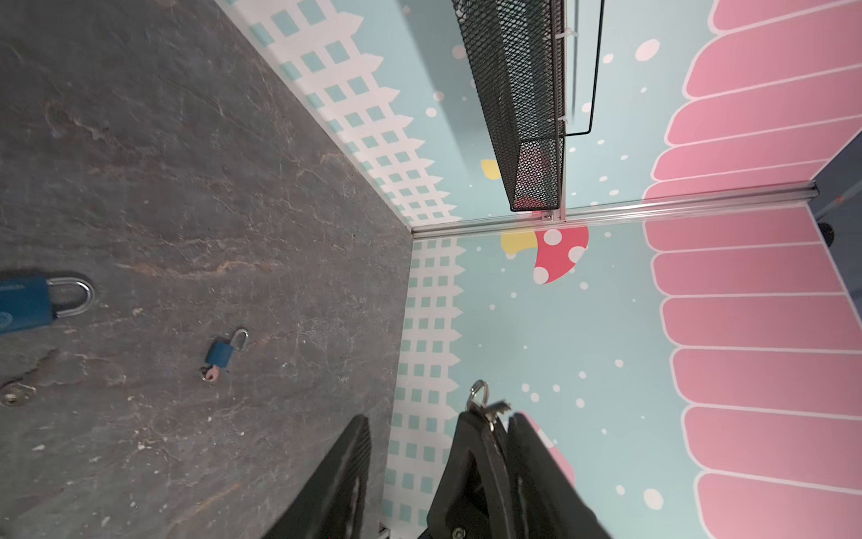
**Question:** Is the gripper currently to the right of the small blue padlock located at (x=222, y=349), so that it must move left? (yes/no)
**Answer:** yes

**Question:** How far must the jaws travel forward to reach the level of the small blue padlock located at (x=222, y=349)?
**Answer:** roughly 22.7 cm

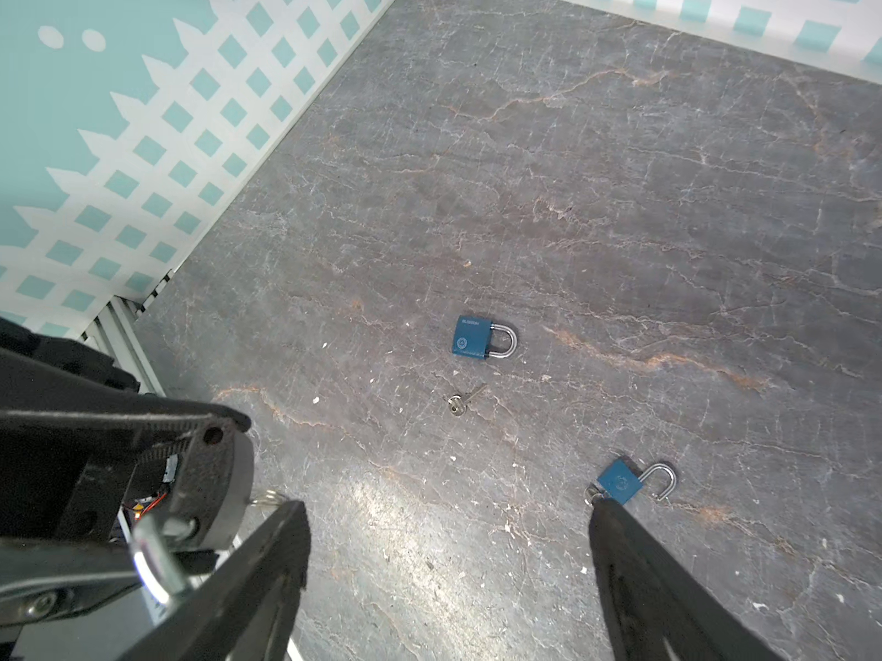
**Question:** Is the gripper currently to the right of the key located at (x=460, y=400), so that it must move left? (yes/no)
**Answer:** no

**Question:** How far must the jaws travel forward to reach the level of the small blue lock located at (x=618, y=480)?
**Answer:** roughly 14.4 cm

